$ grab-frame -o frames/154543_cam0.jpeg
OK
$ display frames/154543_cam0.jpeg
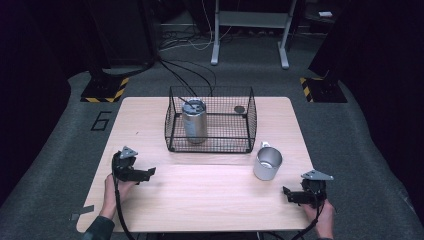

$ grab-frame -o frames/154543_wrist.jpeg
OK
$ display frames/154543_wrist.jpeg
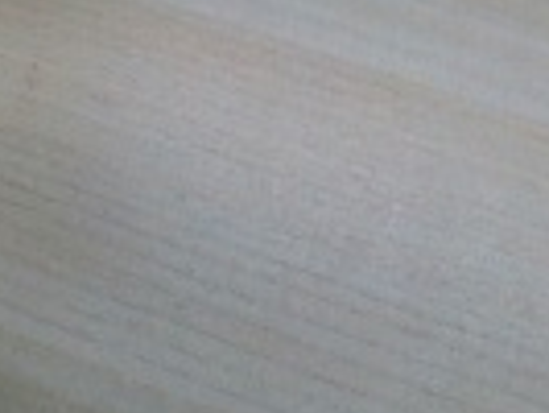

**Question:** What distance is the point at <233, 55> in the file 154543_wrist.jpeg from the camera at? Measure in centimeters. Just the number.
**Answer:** 12.2

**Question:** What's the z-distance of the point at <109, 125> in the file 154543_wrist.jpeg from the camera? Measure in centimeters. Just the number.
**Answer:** 11.6

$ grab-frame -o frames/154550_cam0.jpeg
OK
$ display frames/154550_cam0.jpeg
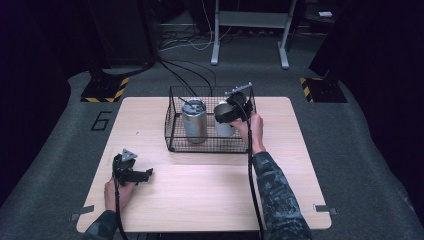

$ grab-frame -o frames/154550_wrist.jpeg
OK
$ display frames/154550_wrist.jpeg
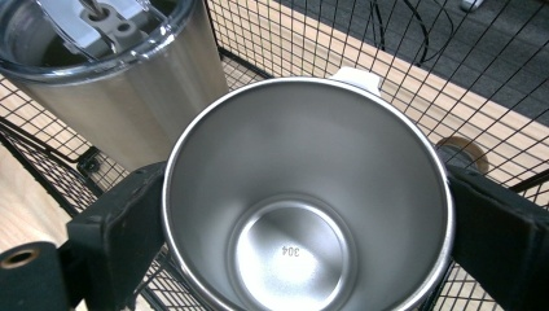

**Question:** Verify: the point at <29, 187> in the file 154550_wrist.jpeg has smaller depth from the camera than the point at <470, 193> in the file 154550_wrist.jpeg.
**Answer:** No.

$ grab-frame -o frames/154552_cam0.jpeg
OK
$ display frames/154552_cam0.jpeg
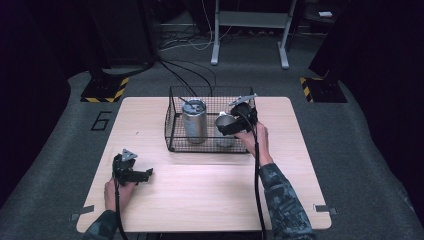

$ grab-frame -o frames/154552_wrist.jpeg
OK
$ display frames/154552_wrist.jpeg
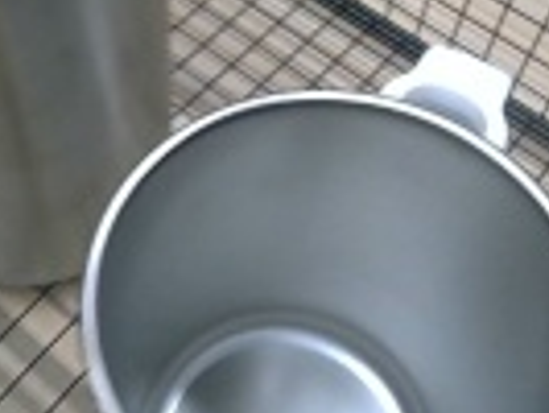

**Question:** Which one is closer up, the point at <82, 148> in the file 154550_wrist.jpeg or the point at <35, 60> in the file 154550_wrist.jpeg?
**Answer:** point at <35, 60> in the file 154550_wrist.jpeg

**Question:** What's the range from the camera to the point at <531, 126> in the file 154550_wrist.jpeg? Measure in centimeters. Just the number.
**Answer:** 28.1

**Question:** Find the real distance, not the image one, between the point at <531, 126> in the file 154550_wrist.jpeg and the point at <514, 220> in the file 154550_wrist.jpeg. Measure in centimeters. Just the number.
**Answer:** 30.4

